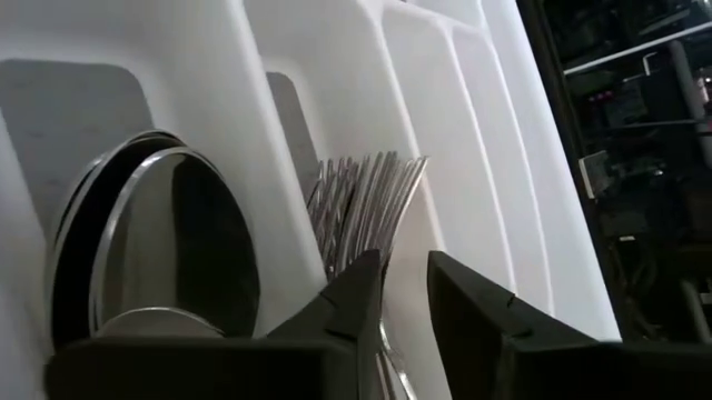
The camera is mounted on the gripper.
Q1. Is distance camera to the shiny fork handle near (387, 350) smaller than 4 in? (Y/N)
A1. N.

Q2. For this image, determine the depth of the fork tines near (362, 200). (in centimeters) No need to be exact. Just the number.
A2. 13

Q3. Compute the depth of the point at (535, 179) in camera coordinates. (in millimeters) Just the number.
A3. 258

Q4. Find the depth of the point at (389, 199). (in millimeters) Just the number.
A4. 130

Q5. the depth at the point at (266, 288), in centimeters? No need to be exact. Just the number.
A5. 11

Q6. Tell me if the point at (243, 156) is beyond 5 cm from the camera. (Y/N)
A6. Y.

